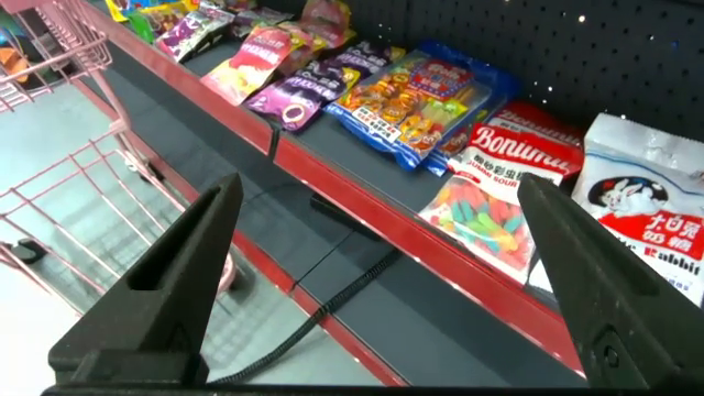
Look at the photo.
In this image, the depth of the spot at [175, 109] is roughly 1.20 m.
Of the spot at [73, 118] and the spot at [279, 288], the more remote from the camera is the spot at [73, 118].
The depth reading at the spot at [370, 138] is 0.46 m.
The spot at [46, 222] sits 1.06 m from the camera.
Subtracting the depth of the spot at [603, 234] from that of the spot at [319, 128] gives 0.42 m.
